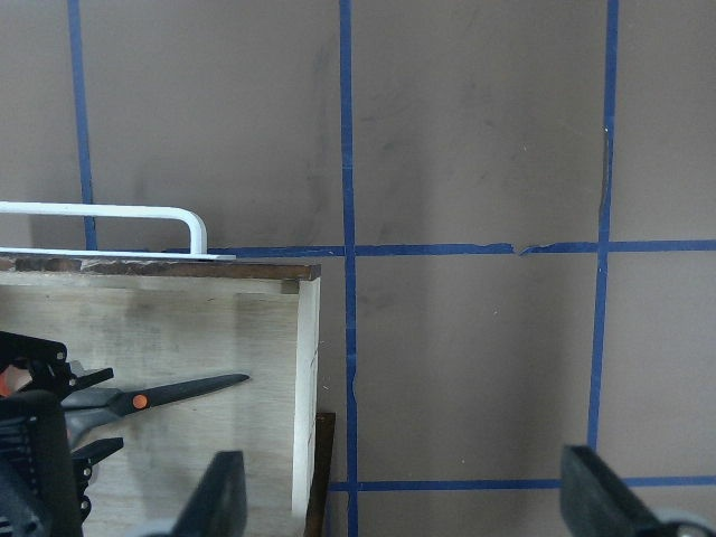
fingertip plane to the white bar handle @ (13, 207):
19 cm
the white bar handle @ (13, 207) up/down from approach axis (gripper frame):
up 8 cm
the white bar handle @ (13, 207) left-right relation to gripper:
left
